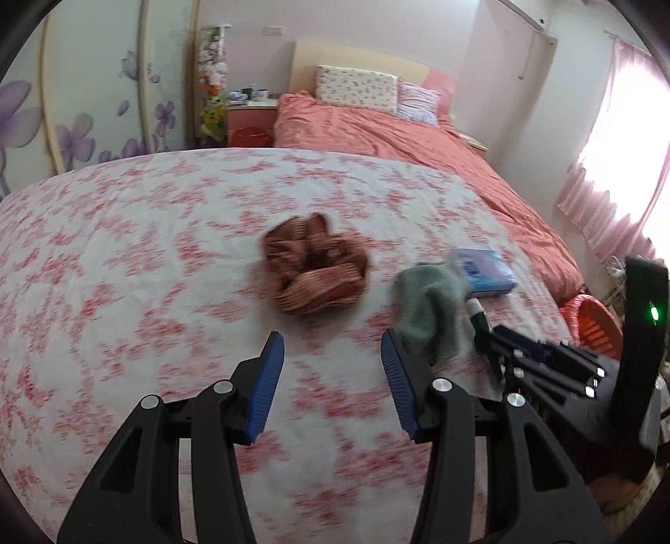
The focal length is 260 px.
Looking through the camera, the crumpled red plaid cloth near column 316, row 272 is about 17cm away.
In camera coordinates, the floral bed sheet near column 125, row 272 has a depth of 17cm.
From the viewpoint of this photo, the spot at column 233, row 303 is 18cm away.
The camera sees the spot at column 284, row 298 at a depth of 16cm.
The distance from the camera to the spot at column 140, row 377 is 12cm.
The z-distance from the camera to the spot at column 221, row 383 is 8cm.
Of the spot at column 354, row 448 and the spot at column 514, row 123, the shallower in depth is the spot at column 354, row 448.
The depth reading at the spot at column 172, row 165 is 30cm.
